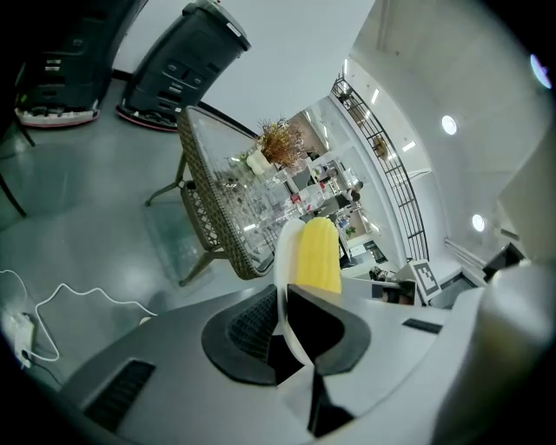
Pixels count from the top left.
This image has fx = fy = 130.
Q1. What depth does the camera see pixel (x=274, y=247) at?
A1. Approx. 46.1 cm

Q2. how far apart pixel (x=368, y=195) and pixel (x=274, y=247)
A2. Approx. 506.6 cm

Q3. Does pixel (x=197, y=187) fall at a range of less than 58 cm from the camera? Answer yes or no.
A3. Yes

